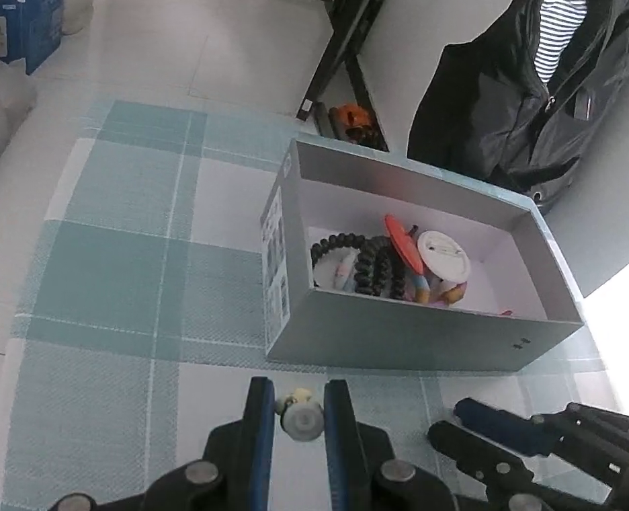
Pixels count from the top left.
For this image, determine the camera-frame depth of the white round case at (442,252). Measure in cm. 26.0cm
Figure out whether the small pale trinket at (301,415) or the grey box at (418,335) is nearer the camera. the small pale trinket
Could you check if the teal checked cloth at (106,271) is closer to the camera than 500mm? yes
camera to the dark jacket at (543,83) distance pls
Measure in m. 0.397m
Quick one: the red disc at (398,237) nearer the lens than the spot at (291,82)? yes
